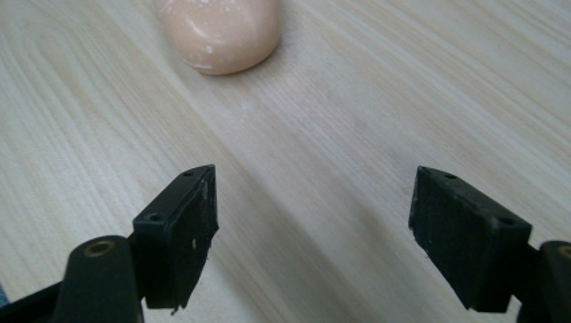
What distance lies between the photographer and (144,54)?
0.501 ft

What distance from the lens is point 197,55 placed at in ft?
0.43

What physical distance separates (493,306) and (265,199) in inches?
3.35

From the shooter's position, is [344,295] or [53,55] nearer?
[344,295]

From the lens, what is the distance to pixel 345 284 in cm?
11.7

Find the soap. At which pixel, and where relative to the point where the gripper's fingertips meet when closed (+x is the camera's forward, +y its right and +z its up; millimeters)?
(220, 32), offset (13, -37, 62)

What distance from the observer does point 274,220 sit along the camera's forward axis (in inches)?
4.96

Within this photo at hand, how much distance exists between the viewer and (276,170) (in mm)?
132

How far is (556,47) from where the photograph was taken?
14.2cm

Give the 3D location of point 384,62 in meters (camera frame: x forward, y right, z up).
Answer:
(0.144, 0.049, 0.049)

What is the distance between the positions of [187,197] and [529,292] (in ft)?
0.26

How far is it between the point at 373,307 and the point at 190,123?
0.11 meters

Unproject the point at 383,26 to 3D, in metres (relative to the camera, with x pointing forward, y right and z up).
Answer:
(0.150, 0.051, 0.070)

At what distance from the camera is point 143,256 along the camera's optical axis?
6.4cm

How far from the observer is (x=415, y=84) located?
0.14m

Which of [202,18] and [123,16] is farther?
[123,16]

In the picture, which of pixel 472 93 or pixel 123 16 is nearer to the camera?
pixel 472 93

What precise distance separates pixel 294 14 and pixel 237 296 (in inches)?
5.53
